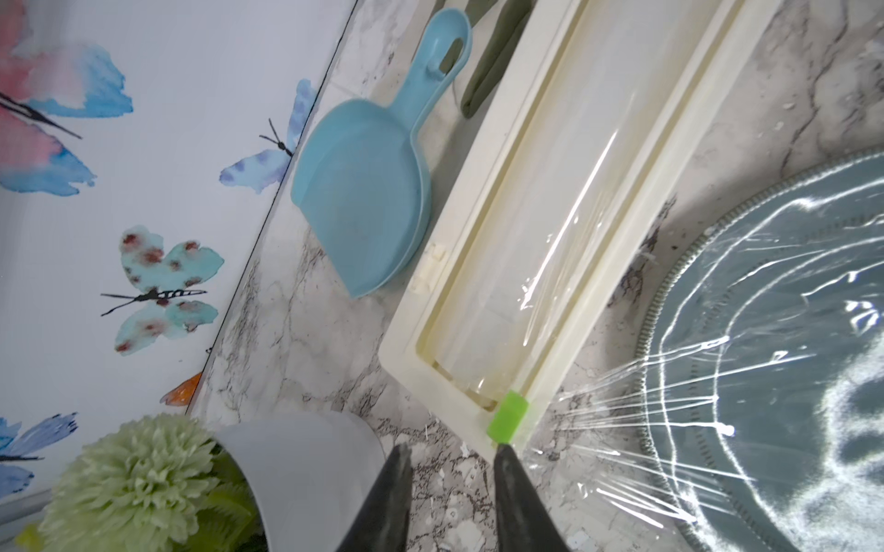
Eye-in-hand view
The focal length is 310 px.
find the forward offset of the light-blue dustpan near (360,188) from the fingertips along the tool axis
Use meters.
Looking down the gripper's axis, the fingertips are behind the light-blue dustpan near (360,188) by 0.218m.
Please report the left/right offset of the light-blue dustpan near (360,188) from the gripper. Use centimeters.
The lateral shift required before the jaws line up with the light-blue dustpan near (360,188) is 7.6cm left.
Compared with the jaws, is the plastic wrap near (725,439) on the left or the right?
To center on the plastic wrap near (725,439), the arm must translate right.
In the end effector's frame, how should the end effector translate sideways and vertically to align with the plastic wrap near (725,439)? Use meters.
The in-plane displacement from the gripper axis to the plastic wrap near (725,439) amounts to 0.153m right and 0.061m down.
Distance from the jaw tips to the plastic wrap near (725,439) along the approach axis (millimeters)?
Along the gripper's pointing direction, the plastic wrap near (725,439) lies ahead of the fingertips by 52mm.
